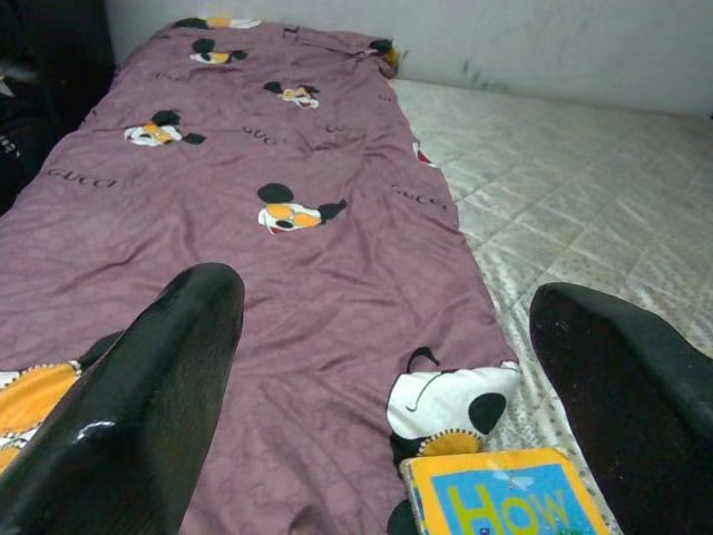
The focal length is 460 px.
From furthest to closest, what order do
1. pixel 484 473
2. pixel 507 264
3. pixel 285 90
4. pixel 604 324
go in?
pixel 285 90
pixel 507 264
pixel 484 473
pixel 604 324

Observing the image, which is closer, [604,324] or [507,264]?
[604,324]

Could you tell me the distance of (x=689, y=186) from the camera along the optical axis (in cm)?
101.0

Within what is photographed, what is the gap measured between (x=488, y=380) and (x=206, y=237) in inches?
14.98

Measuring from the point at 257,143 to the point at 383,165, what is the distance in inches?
8.81

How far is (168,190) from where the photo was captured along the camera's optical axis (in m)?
0.652

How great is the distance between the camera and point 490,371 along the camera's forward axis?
42.3 centimetres

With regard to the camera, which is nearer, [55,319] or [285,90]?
[55,319]

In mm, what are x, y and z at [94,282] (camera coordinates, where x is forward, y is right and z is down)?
(491, -287, 16)

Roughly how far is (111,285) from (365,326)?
279mm

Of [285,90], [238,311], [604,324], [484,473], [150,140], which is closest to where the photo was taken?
[604,324]

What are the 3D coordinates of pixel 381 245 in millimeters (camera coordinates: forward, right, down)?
(610, 30, -30)

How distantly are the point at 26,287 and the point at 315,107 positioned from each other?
0.657m

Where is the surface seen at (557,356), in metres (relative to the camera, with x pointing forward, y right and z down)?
(0.090, 0.040, 0.018)

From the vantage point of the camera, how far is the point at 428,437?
1.248ft

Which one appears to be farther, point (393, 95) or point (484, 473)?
point (393, 95)

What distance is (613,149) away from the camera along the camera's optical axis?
1.118m

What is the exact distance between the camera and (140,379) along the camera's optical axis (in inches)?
2.39

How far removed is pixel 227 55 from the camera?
3.467 feet

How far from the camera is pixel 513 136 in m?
1.075

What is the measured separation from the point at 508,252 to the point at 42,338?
1.930ft

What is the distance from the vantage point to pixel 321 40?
1.186 meters

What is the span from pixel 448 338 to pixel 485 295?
0.306ft
